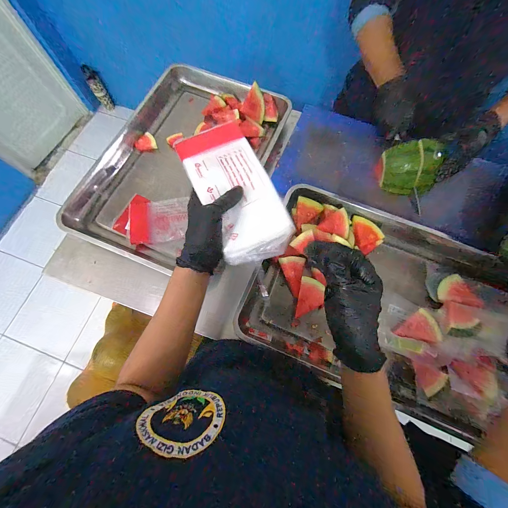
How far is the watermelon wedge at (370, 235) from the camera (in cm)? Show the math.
Opposite edges: (352, 215), (378, 246)
Physical size: about 9.6 cm
Size in the image = sqrt((378 - 352)^2 + (246 - 215)^2) = 40 px
Focal length: about 230 px
Depth = focal length * physical size / size in the image = 230 * 9.6 / 40 = 55.2 cm
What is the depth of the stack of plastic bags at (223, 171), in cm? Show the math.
Opposite edges: (209, 130), (266, 259)
Physical size: about 20.9 cm
Size in the image = sqrt((266 - 209)^2 + (259 - 130)^2) = 141 px
Depth = focal length * physical size / size in the image = 230 * 20.9 / 141 = 34.1 cm
